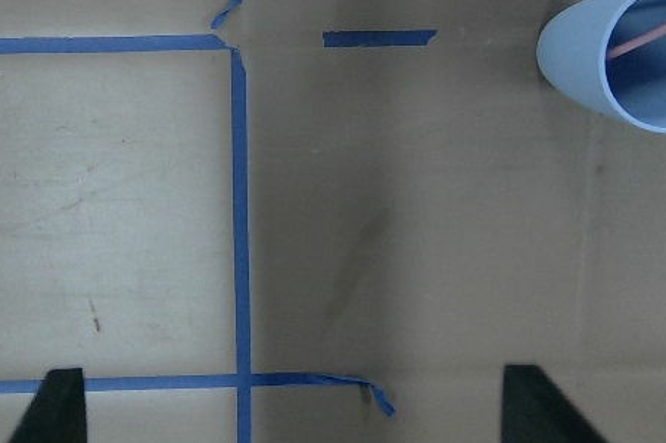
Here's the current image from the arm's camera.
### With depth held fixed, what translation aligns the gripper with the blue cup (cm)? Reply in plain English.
Approximately 23.3 cm right and 5.5 cm up.

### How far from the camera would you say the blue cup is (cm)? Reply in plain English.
Roughly 40.7 cm.

